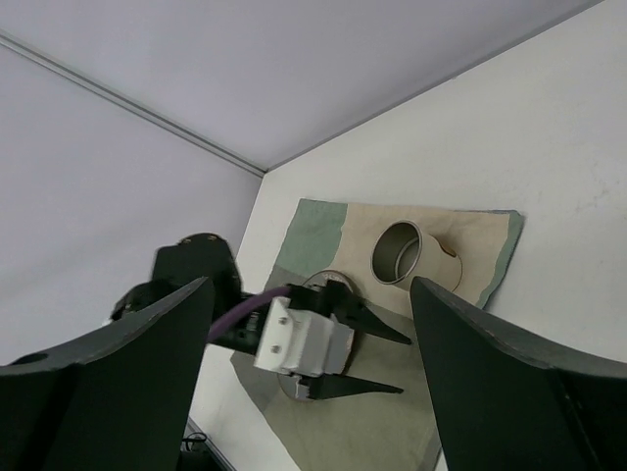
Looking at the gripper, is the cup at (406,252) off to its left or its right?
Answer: Right.
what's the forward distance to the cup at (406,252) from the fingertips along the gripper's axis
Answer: 215 millimetres along the approach axis.
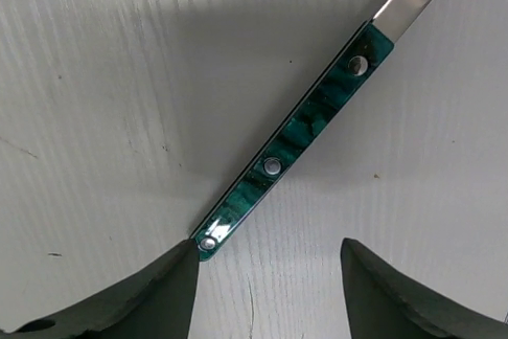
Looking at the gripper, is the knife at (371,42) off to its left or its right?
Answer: Right.
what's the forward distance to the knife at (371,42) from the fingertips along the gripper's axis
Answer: 40 millimetres along the approach axis.
